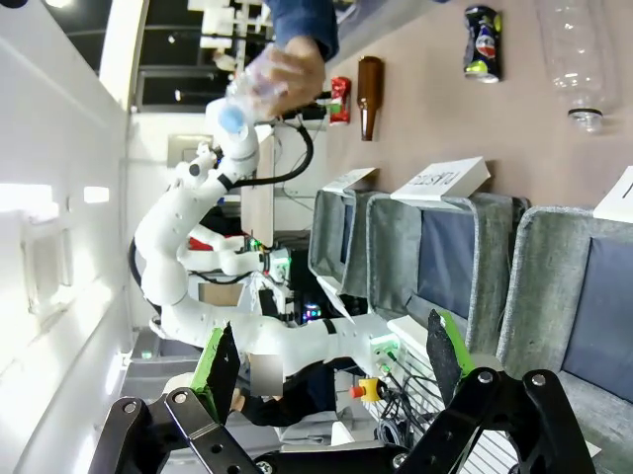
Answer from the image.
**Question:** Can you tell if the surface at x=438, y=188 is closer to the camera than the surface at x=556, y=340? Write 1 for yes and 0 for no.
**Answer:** 0

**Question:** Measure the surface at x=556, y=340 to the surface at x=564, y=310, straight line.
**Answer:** roughly 3.7cm

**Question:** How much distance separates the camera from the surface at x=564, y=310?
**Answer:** roughly 33.8cm

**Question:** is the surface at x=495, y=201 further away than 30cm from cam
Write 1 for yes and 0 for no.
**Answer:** 1

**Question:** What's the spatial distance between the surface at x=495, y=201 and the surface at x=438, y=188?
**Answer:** roughly 8.0cm

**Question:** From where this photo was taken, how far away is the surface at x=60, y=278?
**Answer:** roughly 253.6cm

